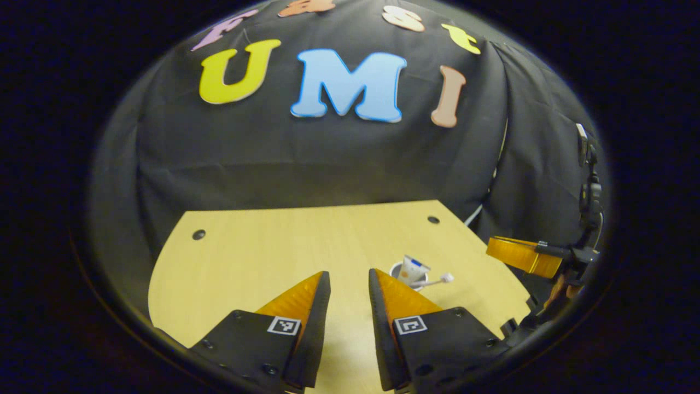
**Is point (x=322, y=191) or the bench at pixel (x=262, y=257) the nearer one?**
the bench at pixel (x=262, y=257)

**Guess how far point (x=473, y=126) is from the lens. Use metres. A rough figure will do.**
about 0.68 metres

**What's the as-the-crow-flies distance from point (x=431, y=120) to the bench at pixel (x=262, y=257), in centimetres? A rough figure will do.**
about 95 centimetres

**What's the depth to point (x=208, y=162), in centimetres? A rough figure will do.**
about 51 centimetres

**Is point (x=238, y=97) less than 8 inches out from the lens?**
no

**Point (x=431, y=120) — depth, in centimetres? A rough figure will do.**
about 64 centimetres

